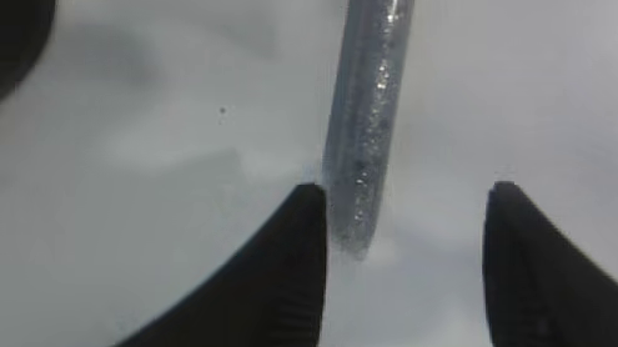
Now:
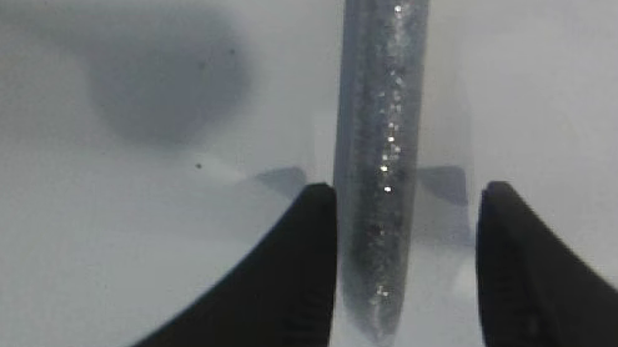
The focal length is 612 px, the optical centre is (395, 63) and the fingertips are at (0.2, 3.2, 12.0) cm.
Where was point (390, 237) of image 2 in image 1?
[371, 172]
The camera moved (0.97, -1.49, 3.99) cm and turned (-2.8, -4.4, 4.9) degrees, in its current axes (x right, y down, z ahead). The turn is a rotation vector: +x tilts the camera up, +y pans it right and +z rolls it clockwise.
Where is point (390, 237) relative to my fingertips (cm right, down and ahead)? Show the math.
Same point in image 1: (371, 172)
Lens distortion: small
Without the rotation = (371, 172) rotated by (2.8, 4.4, -4.9) degrees = (426, 141)
Parallax in y = 141 - 237 = -96 px
Pixels from centre = 141 - 63 = 78 px
Depth = (focal length * move down - pixels from centre * move ahead) / parallax = (612 * (-1.49) - 78 * 3.99) / (-96) = (-911.88 - 311.22) / (-96) = -1223.1 / (-96) = 12.7 cm
Right of the camera = (x - centre x) * depth / focal length = (390 - 395) * 12.7 / 612 = -0.1 cm
Down from the camera = (y - centre y) * depth / focal length = (237 - 63) * 12.7 / 612 = 3.6 cm
Offset = (right, down, depth) - fingertips = (-0.1, 3.6, 12.7) - (0.2, 3.2, 12.0) = (-0.3, 0.4, 0.7) cm
Between the fingers? yes
